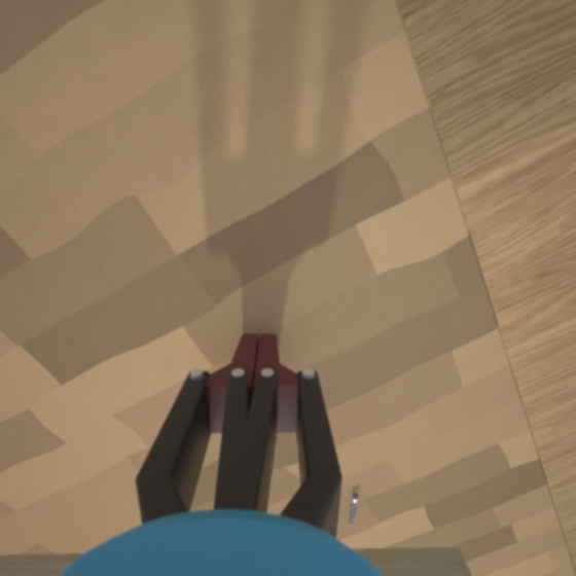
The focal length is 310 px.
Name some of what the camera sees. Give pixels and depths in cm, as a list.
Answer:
- bolt [353,507]: 19.6 cm

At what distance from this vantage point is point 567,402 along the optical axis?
3.462 feet

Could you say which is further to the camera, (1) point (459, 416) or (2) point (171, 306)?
(1) point (459, 416)

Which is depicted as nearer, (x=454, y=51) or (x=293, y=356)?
(x=293, y=356)

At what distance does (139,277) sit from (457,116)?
82.1 centimetres

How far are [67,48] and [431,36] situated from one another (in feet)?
2.598

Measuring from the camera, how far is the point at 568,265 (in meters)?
0.863

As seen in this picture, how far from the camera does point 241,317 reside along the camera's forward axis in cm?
14.6

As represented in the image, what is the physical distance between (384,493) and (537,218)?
90.1 cm

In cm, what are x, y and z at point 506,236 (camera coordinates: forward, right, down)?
(81.8, 57.7, -13.7)

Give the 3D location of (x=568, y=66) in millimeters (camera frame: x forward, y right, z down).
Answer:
(681, 616, -487)

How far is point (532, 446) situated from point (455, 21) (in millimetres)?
809

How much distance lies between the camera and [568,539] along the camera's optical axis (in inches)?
53.54

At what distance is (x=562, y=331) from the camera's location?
0.944 metres

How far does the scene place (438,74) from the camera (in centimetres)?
67.1

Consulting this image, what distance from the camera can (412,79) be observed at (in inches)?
4.49

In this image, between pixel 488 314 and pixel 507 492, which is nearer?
pixel 488 314

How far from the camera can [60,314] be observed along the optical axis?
0.139 meters
